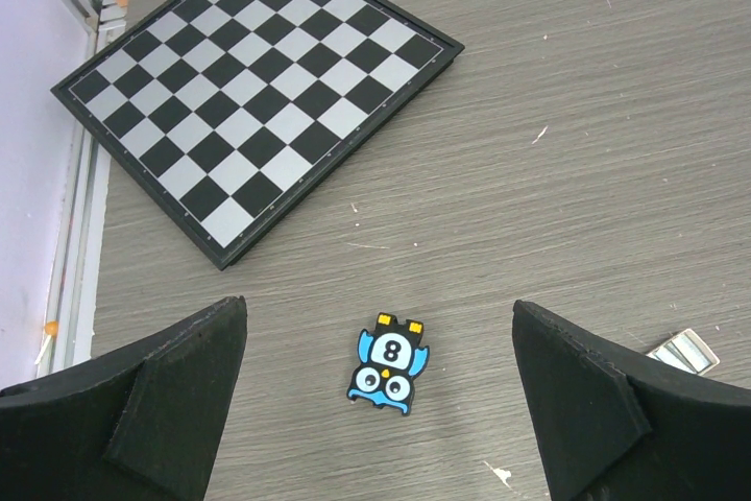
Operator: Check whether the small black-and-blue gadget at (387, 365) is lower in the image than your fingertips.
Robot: Yes.
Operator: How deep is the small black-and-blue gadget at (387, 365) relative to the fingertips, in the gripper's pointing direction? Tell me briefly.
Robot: Estimated 7 cm.
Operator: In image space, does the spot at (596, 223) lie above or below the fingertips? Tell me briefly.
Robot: The spot at (596, 223) appears above the fingertips in the camera image.
